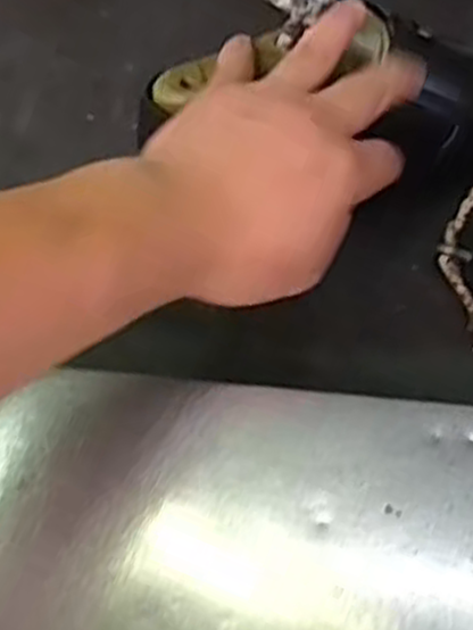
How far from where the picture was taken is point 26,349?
0.30 metres

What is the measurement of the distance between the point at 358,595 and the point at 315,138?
17.8cm

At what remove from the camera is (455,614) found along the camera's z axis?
1.063 ft

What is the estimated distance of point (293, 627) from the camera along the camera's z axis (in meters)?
0.33

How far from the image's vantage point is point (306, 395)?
39.1 cm

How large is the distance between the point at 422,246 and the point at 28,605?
265 mm

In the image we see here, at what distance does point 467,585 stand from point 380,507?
0.04 meters

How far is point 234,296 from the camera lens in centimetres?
36.2

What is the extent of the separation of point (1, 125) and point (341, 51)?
24.2 centimetres

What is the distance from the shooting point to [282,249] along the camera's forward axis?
1.178ft

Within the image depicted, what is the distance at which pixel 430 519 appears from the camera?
1.143 feet

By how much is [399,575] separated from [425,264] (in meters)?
0.19

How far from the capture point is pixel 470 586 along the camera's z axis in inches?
13.00

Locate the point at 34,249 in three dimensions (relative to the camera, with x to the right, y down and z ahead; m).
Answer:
(-0.065, -0.021, 0.298)

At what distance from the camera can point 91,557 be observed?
0.35 meters

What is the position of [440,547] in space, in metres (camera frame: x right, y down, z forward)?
(0.079, 0.090, 0.341)

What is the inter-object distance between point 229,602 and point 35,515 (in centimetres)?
8.7

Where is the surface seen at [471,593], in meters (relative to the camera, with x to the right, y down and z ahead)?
(0.089, 0.105, 0.329)
